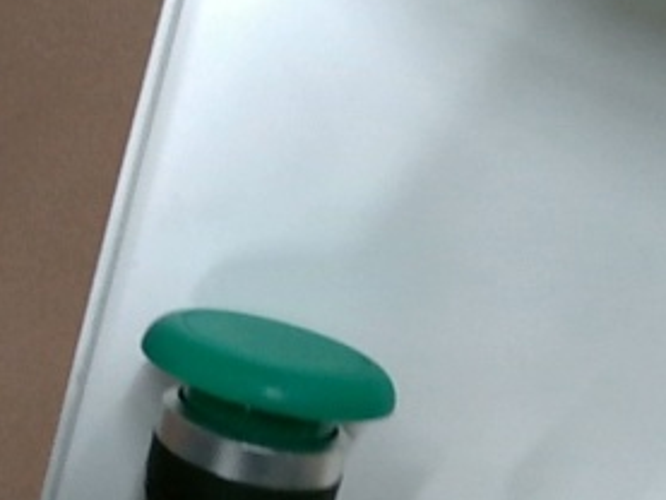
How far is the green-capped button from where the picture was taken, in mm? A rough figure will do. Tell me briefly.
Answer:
134 millimetres or so.
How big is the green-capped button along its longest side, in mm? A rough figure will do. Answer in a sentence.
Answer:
I'd say 38 millimetres.
